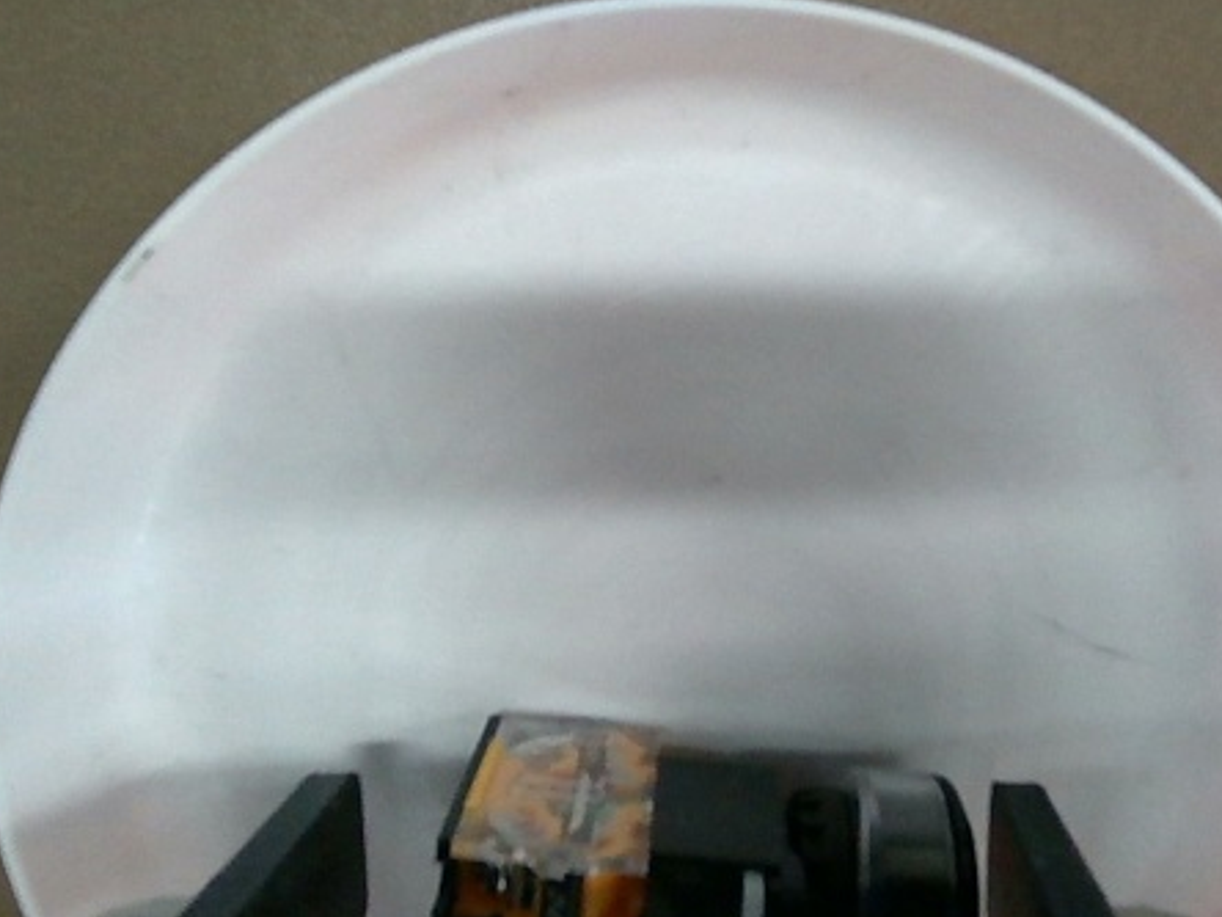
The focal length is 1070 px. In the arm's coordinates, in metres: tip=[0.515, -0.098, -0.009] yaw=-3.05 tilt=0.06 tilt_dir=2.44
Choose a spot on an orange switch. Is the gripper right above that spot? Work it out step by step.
Orange switch: at (694, 885)
Where the gripper would land: (684, 808)
Error right in the image ≈ 0.002 m
Error up in the image ≈ 0.010 m, after correcting for the viewing angle (in raw pixels, the point is below the landing spot)
Image right, in the arm's axes = (cos(yaw), sin(yaw)) = (cos(-3.05), sin(-3.05)) = (-0.996, -0.091)
Image up, in the arm's axes = (-sin(yaw), cos(yaw)) = (0.091, -0.996)
Move = error right · image right + error up · image up = 0.002 · (-0.996, -0.091) + 0.010 · (0.091, -0.996) = (-0.001, -0.010) m
Goal = tip + move = (0.515, -0.098) + (-0.001, -0.010) = (0.514, -0.108) m
Distance to move = √((-0.001)² + (-0.010)²) = 0.010 m
Lined up (within 0.02 m)? 0.010 < 0.02, so yes
